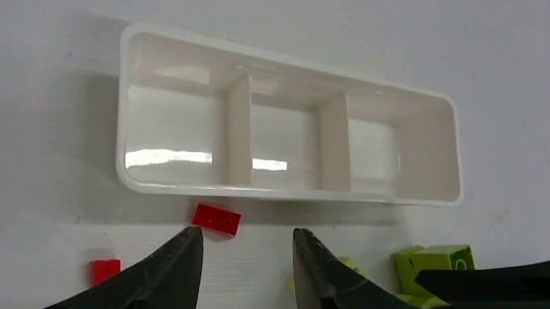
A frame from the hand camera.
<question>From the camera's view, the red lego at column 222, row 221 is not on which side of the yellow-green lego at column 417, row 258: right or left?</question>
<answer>right</answer>
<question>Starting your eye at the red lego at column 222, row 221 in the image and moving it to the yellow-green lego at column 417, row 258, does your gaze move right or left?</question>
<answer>right</answer>
